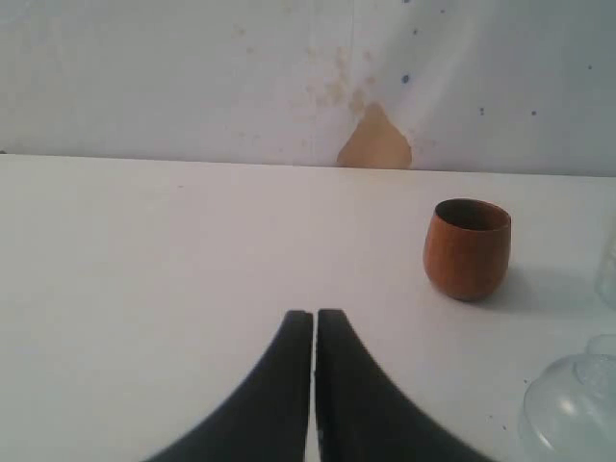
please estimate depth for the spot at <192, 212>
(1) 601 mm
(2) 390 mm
1
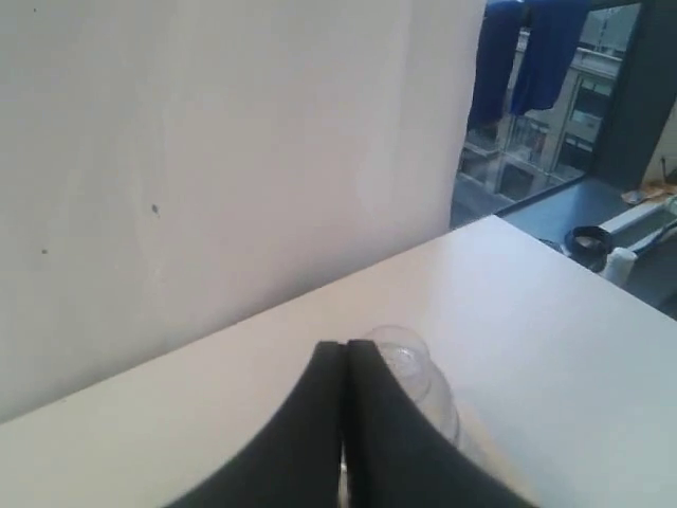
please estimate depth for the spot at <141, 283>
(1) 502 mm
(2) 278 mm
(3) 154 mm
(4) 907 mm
1
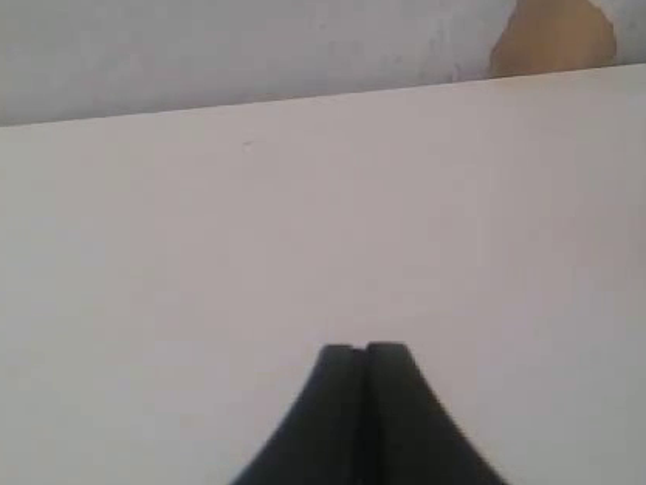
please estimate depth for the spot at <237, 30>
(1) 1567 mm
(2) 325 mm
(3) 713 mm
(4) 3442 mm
3
